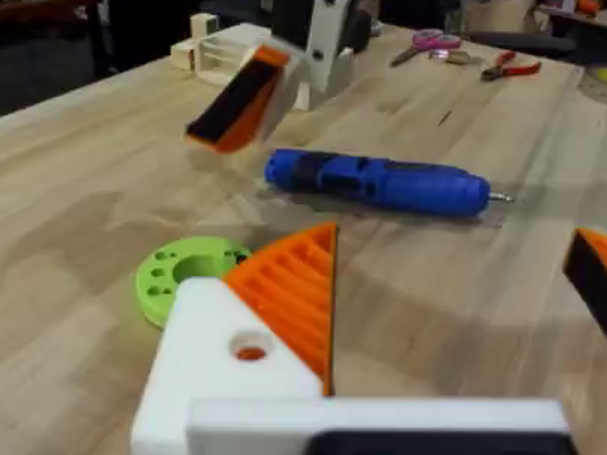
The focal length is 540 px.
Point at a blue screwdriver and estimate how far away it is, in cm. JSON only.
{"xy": [437, 190], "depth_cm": 47.4}
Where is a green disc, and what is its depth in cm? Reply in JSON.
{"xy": [206, 255], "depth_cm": 40.6}
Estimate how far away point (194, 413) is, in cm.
12.7
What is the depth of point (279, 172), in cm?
50.3
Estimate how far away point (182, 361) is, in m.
0.149
